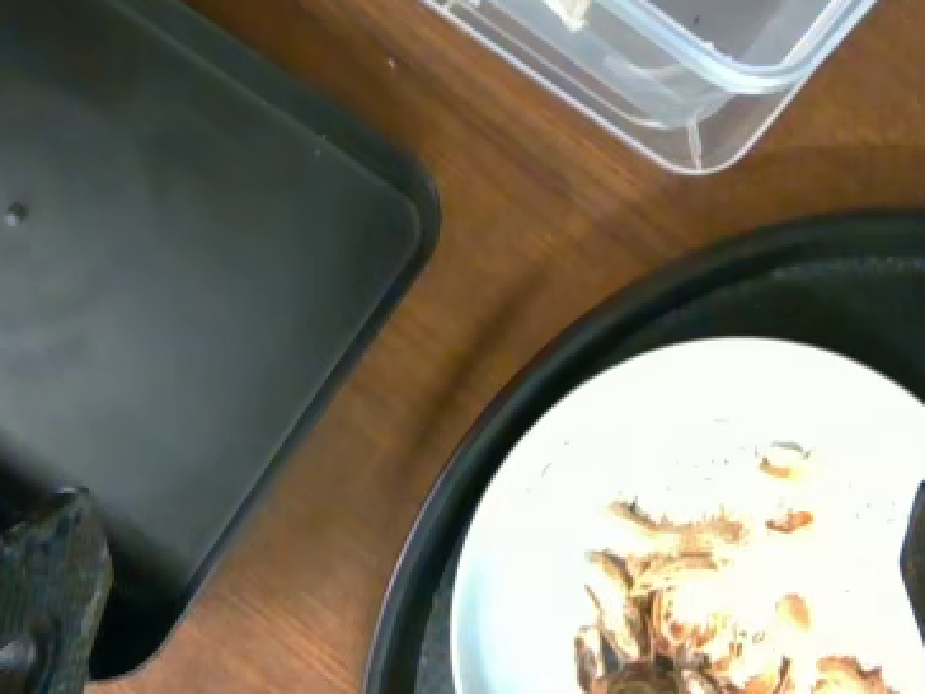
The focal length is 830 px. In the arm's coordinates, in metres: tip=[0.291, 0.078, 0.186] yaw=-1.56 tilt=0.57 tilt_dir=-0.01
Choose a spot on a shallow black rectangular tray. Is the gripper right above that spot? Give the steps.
Shallow black rectangular tray: pixel (67, 245)
Going straight down, the gripper lands at: (504, 399)
Offset right in the picture ≈ -0.156 m
Offset up in the picture ≈ 0.053 m
Picture right, in the arm's axes = (cos(yaw), sin(yaw)) = (cos(-1.56), sin(-1.56)) = (0.011, -1.000)
Picture up, in the arm's axes = (-sin(yaw), cos(yaw)) = (1.000, 0.011)
Move = offset right × picture right + offset up × picture up = -0.156 × (0.011, -1.000) + 0.053 × (1.000, 0.011) = (0.051, 0.157) m
New position = tip + move = (0.291, 0.078) + (0.051, 0.157) = (0.342, 0.235) m
Length of the move = √(0.051² + 0.157²) = 0.165 m
Lined up (within 0.02 m)? 0.165 ≥ 0.02, so no
